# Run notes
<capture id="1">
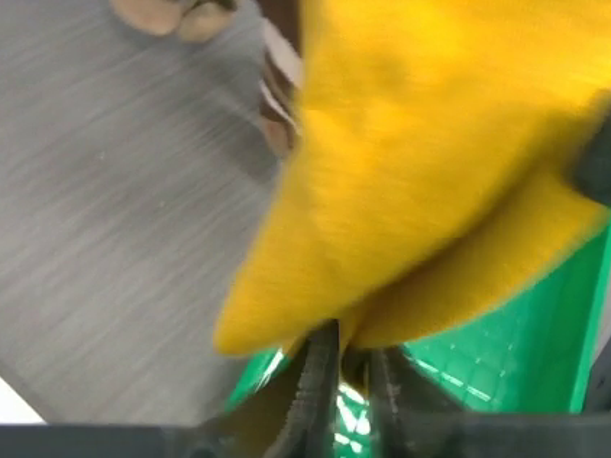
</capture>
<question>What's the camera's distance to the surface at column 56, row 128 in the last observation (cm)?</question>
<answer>49.2 centimetres from the camera.</answer>
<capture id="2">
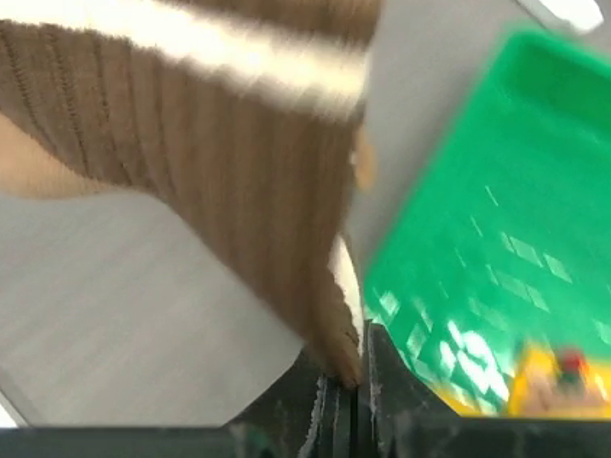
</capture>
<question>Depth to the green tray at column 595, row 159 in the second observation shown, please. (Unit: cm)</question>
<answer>About 41.2 centimetres.</answer>
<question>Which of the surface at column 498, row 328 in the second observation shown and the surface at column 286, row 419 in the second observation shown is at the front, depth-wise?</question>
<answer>Going with the surface at column 286, row 419 in the second observation shown.</answer>
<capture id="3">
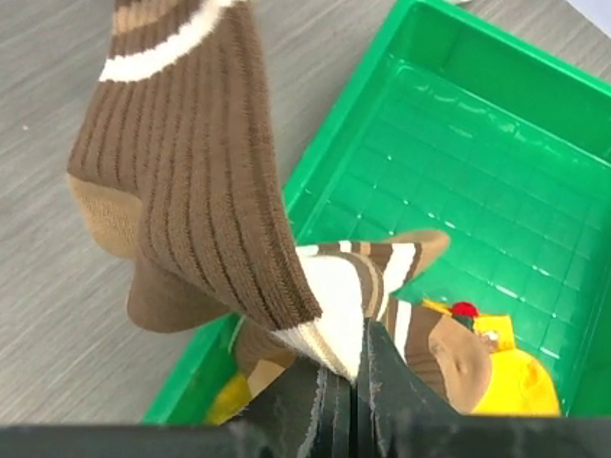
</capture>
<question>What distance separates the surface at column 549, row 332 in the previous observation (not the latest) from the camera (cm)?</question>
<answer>I'd say 36.6 centimetres.</answer>
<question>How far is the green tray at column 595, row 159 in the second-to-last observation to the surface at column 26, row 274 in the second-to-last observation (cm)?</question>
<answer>~41.9 centimetres</answer>
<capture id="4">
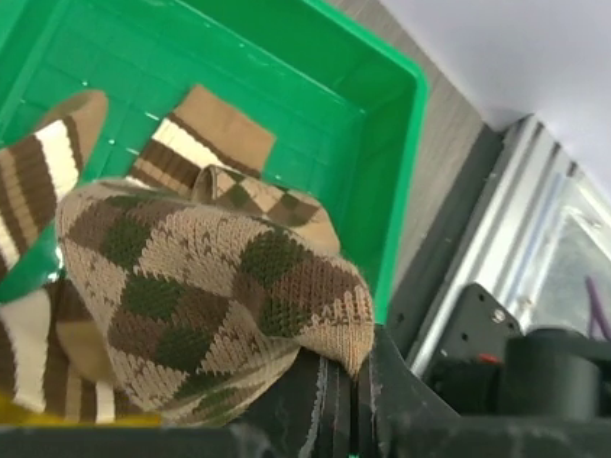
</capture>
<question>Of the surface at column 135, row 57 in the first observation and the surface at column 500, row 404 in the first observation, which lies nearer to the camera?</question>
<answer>The surface at column 500, row 404 in the first observation is closer.</answer>
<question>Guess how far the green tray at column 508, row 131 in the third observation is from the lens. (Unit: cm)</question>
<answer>Somewhere near 44.3 centimetres.</answer>
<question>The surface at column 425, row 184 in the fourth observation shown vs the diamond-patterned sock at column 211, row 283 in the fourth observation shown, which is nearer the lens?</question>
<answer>The diamond-patterned sock at column 211, row 283 in the fourth observation shown sits closer.</answer>
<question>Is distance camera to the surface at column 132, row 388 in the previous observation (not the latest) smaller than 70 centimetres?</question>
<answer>yes</answer>
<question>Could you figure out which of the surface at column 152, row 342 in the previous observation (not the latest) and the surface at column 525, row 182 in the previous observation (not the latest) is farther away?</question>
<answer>It's the surface at column 525, row 182 in the previous observation (not the latest).</answer>
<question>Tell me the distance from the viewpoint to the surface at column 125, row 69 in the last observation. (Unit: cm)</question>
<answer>Its depth is about 36.9 centimetres.</answer>
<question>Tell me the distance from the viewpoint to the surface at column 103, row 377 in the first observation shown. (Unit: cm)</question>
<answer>I'd say 41.4 centimetres.</answer>
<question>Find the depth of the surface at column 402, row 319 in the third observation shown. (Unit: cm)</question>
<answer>Roughly 34.8 centimetres from the viewpoint.</answer>
